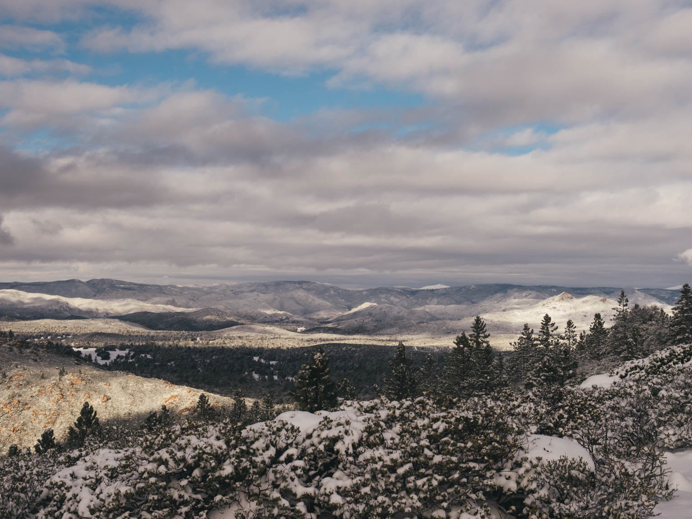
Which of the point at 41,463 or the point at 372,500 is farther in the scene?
the point at 41,463

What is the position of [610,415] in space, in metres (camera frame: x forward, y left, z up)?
(25.59, -16.63, -9.85)

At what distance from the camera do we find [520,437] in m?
18.9

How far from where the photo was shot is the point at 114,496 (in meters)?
18.4

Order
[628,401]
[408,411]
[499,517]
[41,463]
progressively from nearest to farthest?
[499,517] < [408,411] < [628,401] < [41,463]

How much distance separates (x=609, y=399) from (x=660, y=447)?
6.21m

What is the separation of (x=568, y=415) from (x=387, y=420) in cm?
1180

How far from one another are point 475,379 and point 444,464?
203 ft

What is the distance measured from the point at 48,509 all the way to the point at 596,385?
132 ft

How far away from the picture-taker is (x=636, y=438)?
78.4ft

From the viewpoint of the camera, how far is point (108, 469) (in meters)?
20.9

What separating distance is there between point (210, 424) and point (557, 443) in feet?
55.4

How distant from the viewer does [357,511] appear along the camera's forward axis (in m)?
15.7

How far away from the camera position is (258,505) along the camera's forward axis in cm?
1676

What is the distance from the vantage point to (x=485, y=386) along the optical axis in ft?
240

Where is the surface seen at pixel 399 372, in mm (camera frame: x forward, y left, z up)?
(72167, -9366, -19410)

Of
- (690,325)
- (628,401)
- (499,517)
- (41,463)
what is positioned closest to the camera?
(499,517)

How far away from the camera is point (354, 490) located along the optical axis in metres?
16.1

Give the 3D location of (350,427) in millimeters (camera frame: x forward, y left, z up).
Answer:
(18912, -292, -7451)

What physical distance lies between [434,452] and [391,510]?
2.94 metres

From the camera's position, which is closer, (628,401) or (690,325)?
(628,401)

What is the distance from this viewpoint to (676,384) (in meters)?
29.2

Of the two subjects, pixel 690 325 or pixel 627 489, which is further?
pixel 690 325
